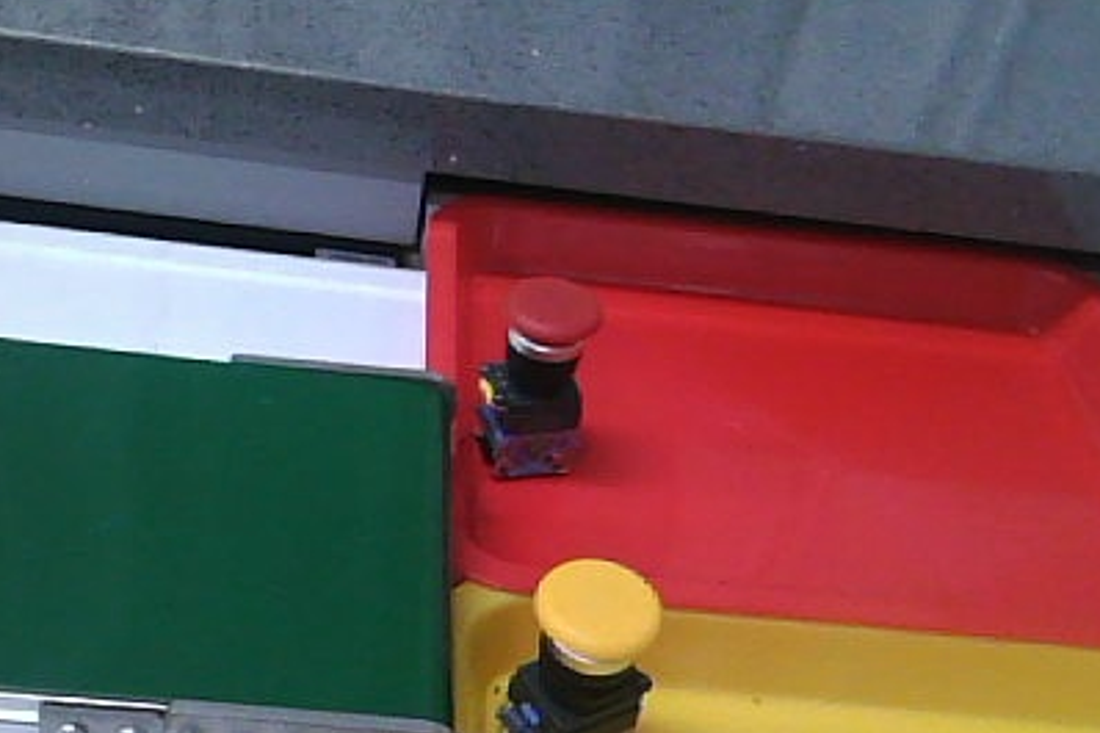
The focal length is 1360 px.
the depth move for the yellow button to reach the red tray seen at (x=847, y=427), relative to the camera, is farther
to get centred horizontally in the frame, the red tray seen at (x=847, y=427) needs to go left.
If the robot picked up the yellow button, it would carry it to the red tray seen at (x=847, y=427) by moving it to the right in the frame.
